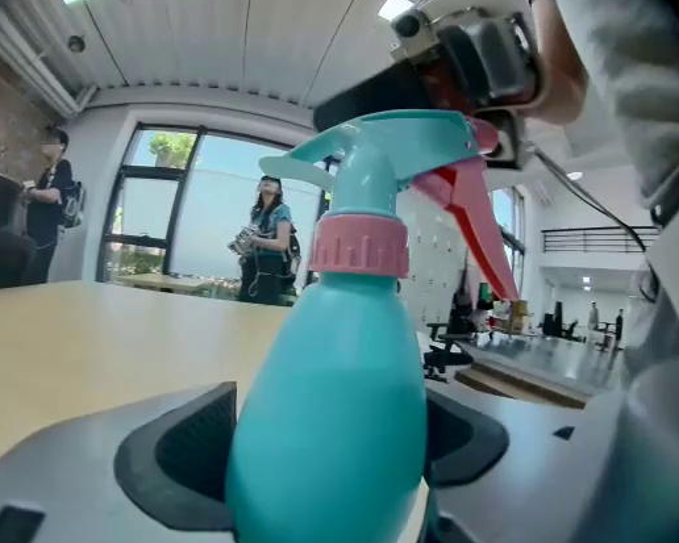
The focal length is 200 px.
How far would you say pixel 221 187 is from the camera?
6.792ft

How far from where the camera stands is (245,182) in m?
2.191

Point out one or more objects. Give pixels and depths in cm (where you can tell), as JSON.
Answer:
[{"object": "red trigger", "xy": [473, 222]}, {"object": "teal spray bottle", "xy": [340, 347], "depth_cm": 6.4}]

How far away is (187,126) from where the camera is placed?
1.791m

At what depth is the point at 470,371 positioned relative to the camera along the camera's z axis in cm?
204.9

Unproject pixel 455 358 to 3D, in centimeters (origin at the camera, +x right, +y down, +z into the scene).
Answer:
(98.3, 70.0, 146.2)

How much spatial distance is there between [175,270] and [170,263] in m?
0.099

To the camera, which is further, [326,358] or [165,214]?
[165,214]

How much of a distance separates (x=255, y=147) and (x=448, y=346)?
119.36 inches

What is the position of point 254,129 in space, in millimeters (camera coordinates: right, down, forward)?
(-982, -1763, 2031)

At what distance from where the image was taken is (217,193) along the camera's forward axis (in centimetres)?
205.4

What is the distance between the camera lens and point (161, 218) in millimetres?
1776

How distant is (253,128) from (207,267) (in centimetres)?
177.8

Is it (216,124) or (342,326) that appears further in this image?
(216,124)

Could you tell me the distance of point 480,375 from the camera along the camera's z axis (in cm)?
192.2

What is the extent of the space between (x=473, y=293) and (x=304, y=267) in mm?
2692

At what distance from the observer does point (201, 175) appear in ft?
6.436

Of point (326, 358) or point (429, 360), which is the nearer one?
point (326, 358)
